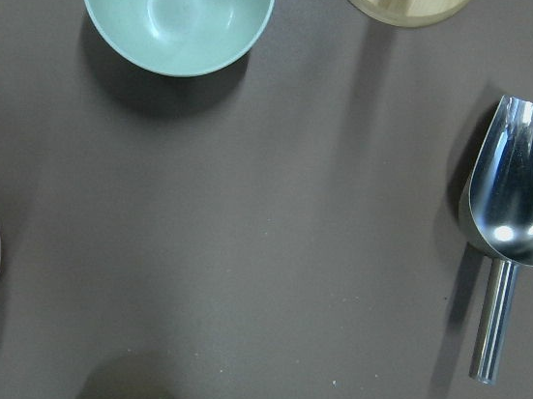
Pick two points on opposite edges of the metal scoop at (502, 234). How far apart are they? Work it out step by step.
Actual span: about 19.8 cm
Edges: (502, 98), (502, 345)
Span in the image = 345 - 98 = 247 px
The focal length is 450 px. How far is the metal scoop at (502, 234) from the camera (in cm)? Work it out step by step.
Distance = focal length * actual span / span in the image = 450 * 19.8 / 247 = 36.1 cm
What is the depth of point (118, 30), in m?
0.33
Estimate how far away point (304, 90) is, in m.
0.38
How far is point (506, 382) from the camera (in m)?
0.40
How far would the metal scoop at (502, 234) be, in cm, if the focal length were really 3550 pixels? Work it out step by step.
Distance = focal length * actual span / span in the image = 3550 * 19.8 / 247 = 284.6 cm
